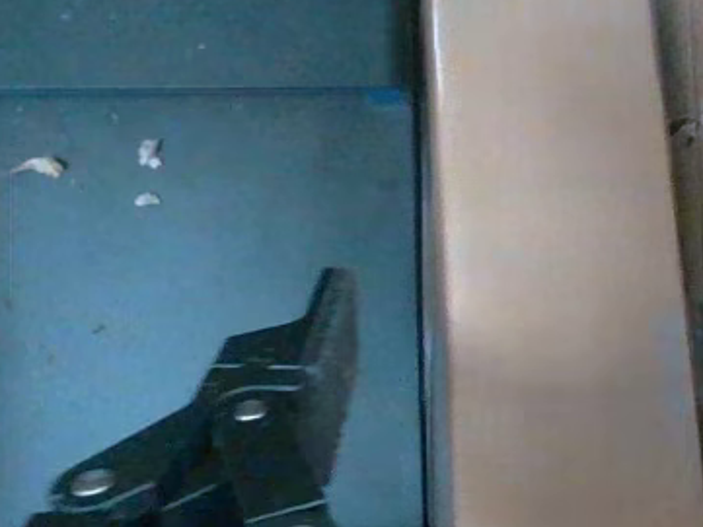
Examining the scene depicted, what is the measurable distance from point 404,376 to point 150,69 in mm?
138

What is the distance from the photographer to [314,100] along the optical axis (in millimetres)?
313

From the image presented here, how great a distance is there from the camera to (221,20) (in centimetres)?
29.4

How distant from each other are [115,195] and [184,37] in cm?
6.2

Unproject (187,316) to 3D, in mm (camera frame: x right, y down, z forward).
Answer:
(-57, 19, 319)

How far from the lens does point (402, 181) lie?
0.316 metres

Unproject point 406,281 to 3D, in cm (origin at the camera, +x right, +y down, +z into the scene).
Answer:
(2.1, 0.7, 31.6)

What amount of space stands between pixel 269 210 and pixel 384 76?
0.064m

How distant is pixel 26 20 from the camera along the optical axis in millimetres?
293

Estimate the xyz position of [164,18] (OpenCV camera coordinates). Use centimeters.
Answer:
(-6.0, -8.1, 29.4)

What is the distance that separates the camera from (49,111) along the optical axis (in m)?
0.315

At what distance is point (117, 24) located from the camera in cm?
29.4

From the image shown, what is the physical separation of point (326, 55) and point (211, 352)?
11.4cm

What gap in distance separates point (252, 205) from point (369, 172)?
4.4 cm

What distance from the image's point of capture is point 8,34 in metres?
0.294

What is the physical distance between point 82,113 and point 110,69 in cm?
2.6

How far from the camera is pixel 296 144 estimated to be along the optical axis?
31.5cm

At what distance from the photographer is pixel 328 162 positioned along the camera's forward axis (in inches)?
12.44
